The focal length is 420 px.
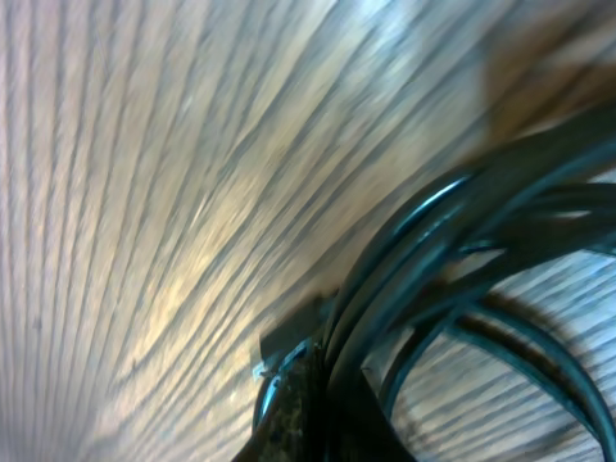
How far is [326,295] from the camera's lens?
0.118m

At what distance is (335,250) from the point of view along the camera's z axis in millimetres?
110

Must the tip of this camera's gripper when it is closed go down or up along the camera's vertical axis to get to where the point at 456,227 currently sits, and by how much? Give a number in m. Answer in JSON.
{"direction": "up", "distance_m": 0.035}

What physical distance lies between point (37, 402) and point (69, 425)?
2.2cm

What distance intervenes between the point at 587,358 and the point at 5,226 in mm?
203

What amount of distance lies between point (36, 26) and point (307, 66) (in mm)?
84

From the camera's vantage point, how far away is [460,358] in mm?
108

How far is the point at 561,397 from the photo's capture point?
0.319 feet

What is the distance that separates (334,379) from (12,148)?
13.9 cm

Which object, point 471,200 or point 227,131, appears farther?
point 227,131

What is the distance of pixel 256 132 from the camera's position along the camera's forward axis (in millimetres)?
105

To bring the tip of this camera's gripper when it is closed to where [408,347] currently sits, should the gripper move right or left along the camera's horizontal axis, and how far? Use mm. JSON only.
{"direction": "right", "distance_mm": 21}

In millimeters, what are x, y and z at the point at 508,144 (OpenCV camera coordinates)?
(41, -17, 81)

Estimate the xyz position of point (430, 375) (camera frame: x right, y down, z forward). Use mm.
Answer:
(34, 40, 114)

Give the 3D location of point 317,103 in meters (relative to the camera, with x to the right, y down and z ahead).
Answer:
(0.002, -0.029, 0.095)

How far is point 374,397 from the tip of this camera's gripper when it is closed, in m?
0.023

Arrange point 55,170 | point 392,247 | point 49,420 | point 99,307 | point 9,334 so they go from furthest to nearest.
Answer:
point 49,420, point 9,334, point 99,307, point 55,170, point 392,247

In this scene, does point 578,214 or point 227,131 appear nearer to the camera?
point 578,214

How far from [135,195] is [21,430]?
0.218 metres

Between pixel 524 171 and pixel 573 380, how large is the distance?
0.054m

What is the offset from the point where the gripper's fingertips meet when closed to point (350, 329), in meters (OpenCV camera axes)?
(0.004, -0.011, 0.003)

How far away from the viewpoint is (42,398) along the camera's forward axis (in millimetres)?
228

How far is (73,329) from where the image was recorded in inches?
7.23

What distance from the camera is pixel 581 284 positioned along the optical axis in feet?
0.283

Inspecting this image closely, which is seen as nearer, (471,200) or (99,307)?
(471,200)

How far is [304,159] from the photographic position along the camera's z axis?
10.3 centimetres

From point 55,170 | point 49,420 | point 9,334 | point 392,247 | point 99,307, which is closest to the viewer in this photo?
point 392,247
